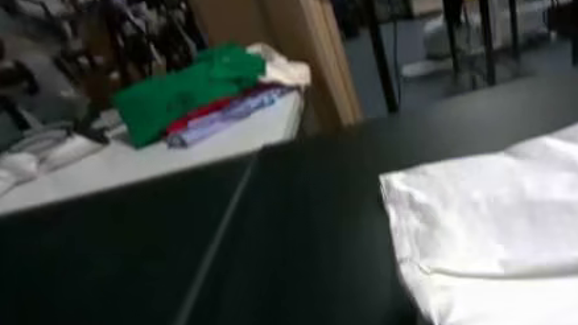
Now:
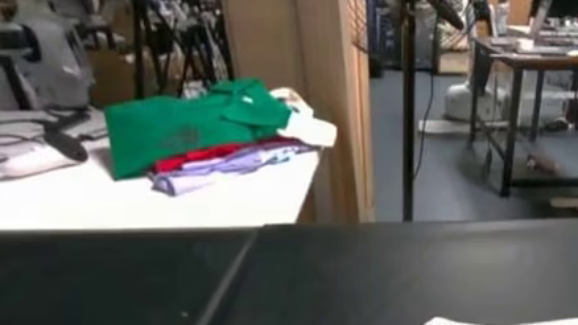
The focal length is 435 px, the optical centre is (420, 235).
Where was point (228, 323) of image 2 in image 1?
[250, 204]
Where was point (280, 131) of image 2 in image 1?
[260, 78]
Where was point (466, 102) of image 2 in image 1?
[443, 36]
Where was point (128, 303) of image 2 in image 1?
[175, 212]
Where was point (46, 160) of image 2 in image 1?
[79, 148]
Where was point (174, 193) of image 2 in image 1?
[187, 144]
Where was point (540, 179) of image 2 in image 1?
hidden
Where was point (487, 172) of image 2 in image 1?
hidden
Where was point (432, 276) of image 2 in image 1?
[398, 144]
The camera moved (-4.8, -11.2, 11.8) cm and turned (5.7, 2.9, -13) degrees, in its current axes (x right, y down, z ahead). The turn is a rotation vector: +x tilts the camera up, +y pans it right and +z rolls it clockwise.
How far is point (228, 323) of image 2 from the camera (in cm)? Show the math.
Match in image 1: (250, 204)
Lens distortion: small
Corrected for the turn = (250, 204) rotated by (-5.7, -2.9, 13) degrees = (232, 206)
Disparity in y = 206 − 323 = -117 px
Pixels from centre = 206 − 235 = -29 px
Depth = (focal length × move down − pixels from centre × move ahead) / disparity = (435 × (-11.2) − (-29) × 11.8) / (-117) = (-4872 − (-342.2)) / (-117) = -4529.8 / (-117) = 38.7 cm
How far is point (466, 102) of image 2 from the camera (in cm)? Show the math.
Match in image 1: (443, 36)
Lens distortion: small
Corrected for the turn = (443, 36) rotated by (-5.7, -2.9, 13) degrees = (458, 94)
Disparity in x = 458 − 466 = -8 px, too small to triangulate
Depth by eye ≈ 377.1 cm
